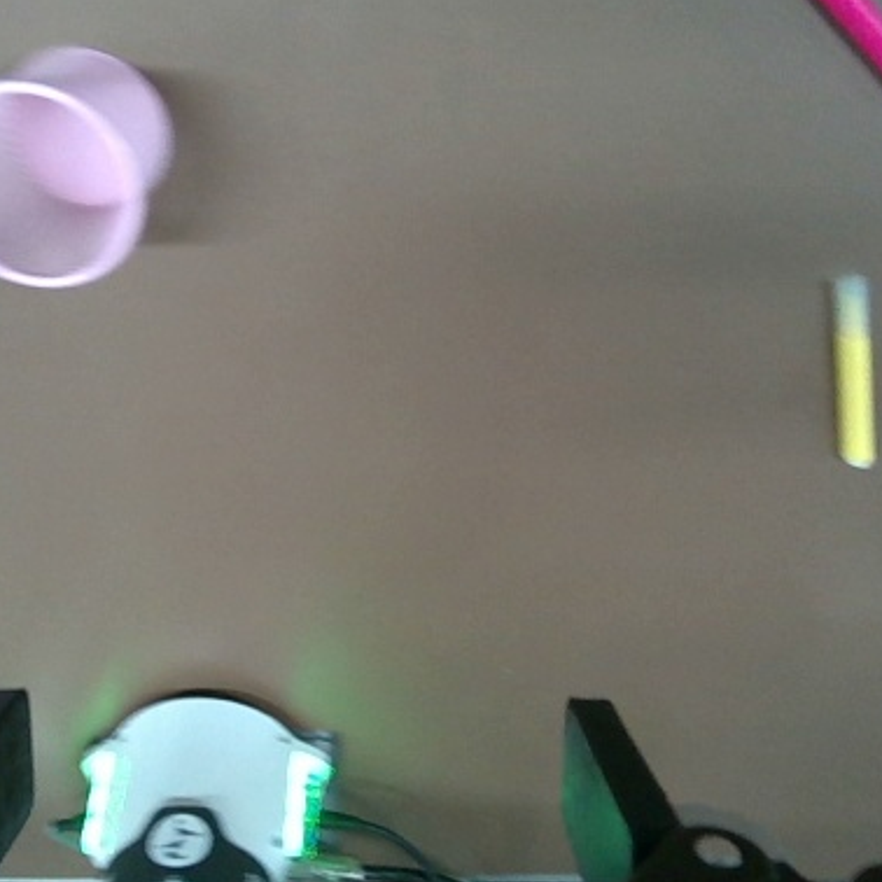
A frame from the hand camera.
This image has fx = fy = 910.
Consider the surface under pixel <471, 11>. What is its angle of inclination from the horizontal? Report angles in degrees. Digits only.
0
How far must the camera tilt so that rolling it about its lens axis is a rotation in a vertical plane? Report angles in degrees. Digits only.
57
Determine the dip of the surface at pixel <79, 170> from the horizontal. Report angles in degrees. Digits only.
5
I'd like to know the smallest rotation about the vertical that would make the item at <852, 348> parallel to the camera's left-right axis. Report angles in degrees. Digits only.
77
